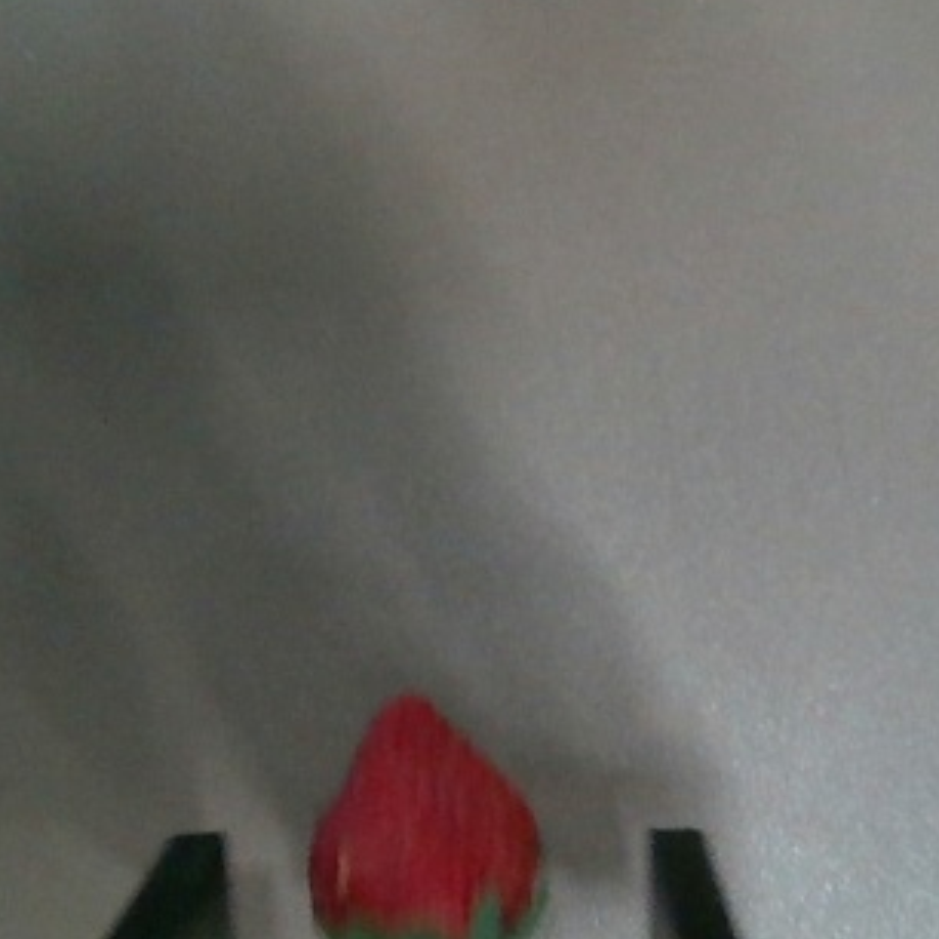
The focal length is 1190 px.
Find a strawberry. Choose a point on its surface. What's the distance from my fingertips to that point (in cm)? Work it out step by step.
Where the fingertips would meet: pixel (439, 888), depth ≈ 16.4 cm
Strawberry: pixel (428, 851), depth ≈ 14.6 cm
Forward = object depth - fingertip depth = 14.6 - 16.4 = -1.8 cm
Right of the fingertips ≈ 0.0 cm
Down from the fingertips ≈ -1.1 cm
Straight-line distance = sqrt(forward^2 + right^2 + down^2) = sqrt((-1.8)^2 + 0.0^2 + (-1.1)^2) = 2.1 cm
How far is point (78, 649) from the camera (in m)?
0.17
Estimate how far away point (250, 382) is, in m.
0.17
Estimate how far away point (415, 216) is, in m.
0.18
